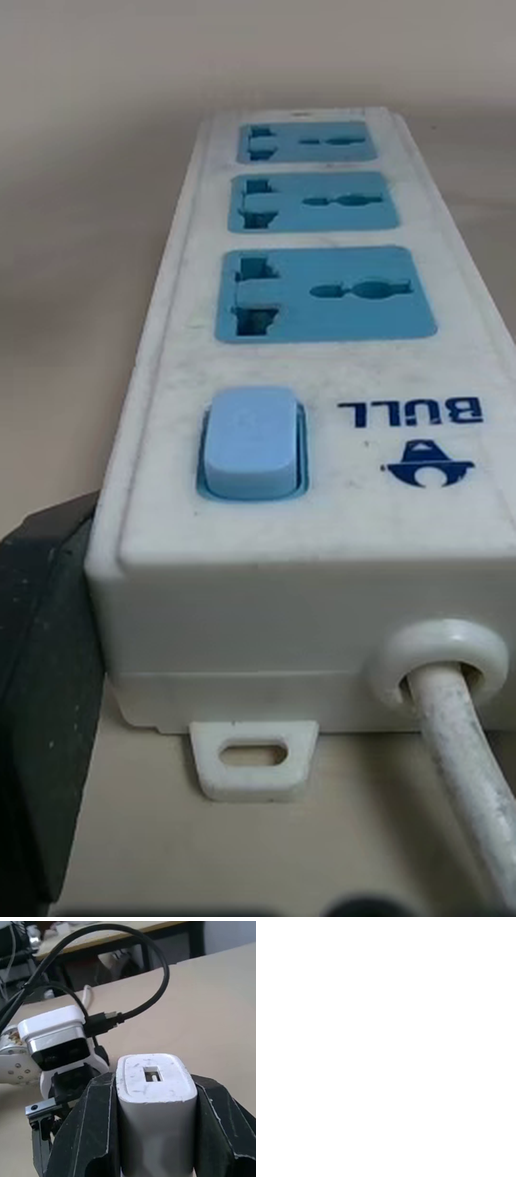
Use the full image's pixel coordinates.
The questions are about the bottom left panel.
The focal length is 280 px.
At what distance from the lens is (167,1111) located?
0.237ft

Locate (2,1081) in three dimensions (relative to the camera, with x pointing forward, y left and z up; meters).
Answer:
(0.311, 0.139, -0.036)

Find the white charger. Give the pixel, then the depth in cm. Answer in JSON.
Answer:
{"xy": [156, 1102], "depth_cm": 7.1}

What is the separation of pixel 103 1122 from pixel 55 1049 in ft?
0.512

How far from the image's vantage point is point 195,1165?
0.078 metres

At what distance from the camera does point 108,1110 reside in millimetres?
69

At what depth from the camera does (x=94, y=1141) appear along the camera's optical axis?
0.061 metres

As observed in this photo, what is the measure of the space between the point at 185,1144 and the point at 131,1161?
0.016m

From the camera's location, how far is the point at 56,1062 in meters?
0.224

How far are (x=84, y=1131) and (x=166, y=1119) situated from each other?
2.2cm

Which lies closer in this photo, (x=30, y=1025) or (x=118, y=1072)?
(x=118, y=1072)

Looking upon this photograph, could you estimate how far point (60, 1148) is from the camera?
0.200ft

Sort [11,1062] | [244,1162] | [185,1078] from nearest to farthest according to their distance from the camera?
[244,1162] < [185,1078] < [11,1062]

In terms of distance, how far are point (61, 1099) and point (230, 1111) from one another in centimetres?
18.1

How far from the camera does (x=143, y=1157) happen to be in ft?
0.252

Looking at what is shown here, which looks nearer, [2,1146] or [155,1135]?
[155,1135]

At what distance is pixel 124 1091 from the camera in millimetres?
76

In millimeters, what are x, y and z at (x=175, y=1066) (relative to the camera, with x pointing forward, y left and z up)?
(89, -15, -6)
